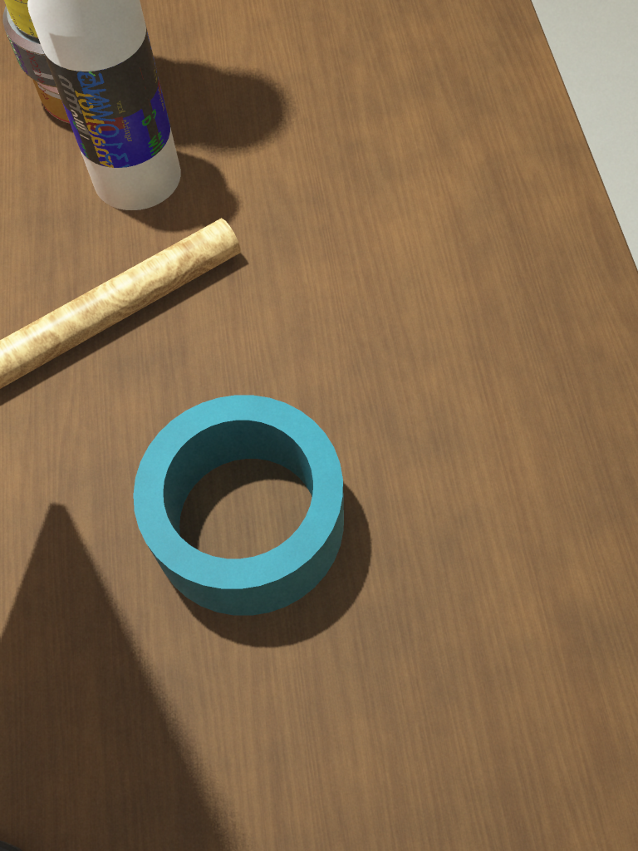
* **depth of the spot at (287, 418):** 46.7 centimeters
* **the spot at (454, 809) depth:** 42.3 centimeters
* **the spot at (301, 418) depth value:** 46.6 centimeters
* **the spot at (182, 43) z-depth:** 66.8 centimeters
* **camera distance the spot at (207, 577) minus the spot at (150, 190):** -15.6 centimeters
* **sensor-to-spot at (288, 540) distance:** 43.6 centimeters
